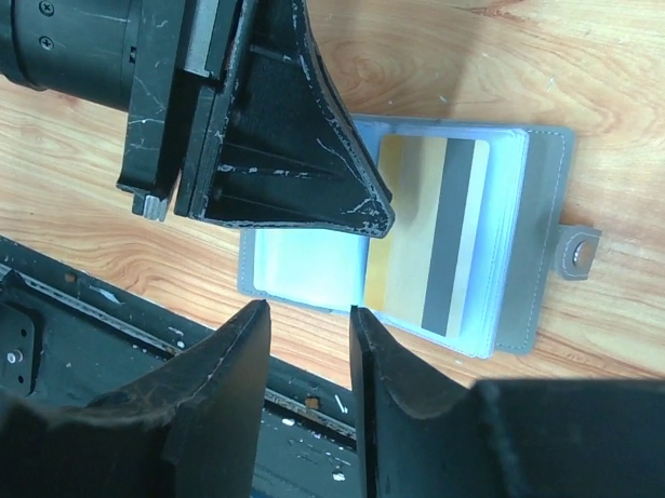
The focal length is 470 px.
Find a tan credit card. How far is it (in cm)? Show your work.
Position in the image: (430, 166)
Endpoints: (409, 323), (436, 137)
Span in pixels = sqrt((436 - 409)^2 + (323 - 137)^2) = 188 px
Real span ≈ 8.7 cm
Depth = focal length * real span / span in pixels = 470 * 8.7 / 188 = 21.7 cm
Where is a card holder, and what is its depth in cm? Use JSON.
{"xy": [303, 265], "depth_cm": 24.2}
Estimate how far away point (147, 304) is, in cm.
30.9
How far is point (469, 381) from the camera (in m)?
0.234
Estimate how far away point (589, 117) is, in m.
0.195
